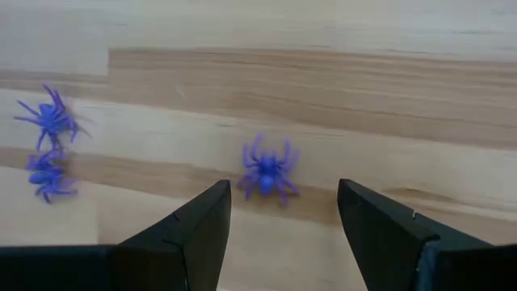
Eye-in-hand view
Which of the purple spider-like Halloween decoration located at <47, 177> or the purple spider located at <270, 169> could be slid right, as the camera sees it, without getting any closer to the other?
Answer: The purple spider
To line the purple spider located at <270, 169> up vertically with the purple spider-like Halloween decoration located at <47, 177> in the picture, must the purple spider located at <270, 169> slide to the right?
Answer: No
